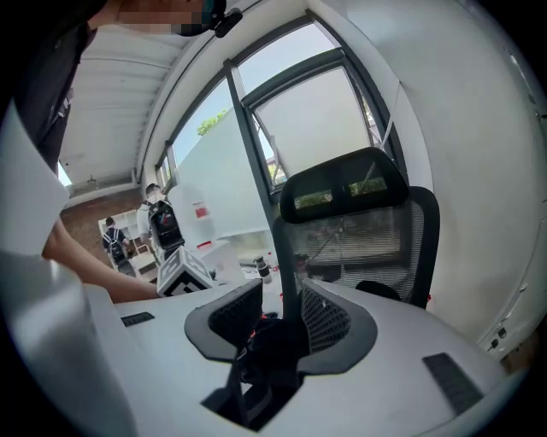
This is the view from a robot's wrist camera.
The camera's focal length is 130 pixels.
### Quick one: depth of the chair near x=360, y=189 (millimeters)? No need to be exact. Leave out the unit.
305

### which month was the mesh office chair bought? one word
Unknown

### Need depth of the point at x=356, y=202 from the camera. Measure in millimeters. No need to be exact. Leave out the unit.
320

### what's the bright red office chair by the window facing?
The chair is black, not red.

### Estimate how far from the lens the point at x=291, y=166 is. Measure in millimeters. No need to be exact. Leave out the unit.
1014

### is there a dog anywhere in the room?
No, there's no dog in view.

